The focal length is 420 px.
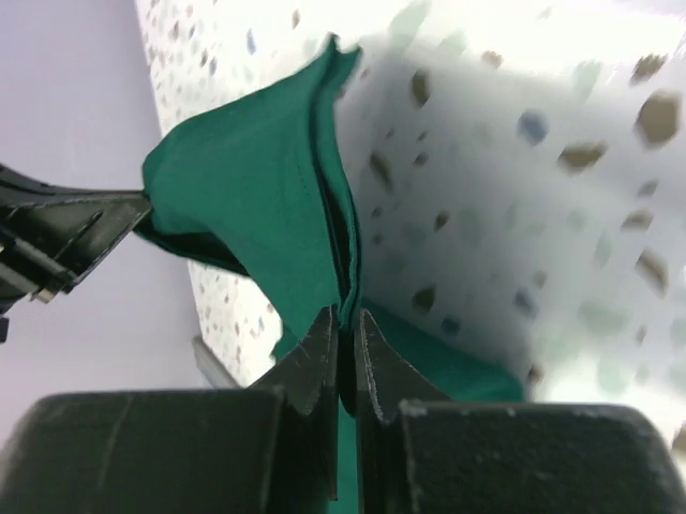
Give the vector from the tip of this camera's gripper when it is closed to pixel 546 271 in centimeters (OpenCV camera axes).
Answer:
(9.9, -1.4, 6.0)

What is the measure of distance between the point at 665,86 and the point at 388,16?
0.146m

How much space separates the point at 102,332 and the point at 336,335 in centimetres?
77.2

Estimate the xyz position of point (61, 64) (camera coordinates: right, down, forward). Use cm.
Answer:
(-39.0, -26.8, 56.1)

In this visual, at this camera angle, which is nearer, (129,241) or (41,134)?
(41,134)

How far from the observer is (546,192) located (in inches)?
7.74

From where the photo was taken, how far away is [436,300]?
0.276 metres

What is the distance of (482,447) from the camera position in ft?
0.102

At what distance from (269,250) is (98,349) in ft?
2.317

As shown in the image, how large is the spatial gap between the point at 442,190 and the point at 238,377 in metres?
0.577

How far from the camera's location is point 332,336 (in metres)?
0.110

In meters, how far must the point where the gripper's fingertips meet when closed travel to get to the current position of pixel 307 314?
0.037

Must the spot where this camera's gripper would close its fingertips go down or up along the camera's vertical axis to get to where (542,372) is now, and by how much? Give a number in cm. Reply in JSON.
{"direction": "down", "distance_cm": 4.2}

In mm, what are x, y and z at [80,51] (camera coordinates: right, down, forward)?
(-369, -289, 568)

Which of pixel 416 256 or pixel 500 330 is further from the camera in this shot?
pixel 416 256

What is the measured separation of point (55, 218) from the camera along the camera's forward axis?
30.0 cm

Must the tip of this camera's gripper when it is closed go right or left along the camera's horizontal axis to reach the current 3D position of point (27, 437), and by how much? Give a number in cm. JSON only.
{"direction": "left", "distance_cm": 2.3}

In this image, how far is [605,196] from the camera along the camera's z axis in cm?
17.8

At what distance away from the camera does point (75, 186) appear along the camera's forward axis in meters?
0.626

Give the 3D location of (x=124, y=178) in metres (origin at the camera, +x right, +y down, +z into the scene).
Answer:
(-0.360, -0.136, 0.665)

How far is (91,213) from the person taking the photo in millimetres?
306

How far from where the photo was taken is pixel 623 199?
0.172 meters

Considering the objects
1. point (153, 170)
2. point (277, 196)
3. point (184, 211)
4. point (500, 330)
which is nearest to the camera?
point (277, 196)

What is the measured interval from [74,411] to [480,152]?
21.6 cm

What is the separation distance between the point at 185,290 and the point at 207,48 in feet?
1.668

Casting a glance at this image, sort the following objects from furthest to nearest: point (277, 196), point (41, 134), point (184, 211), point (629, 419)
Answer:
1. point (41, 134)
2. point (184, 211)
3. point (277, 196)
4. point (629, 419)
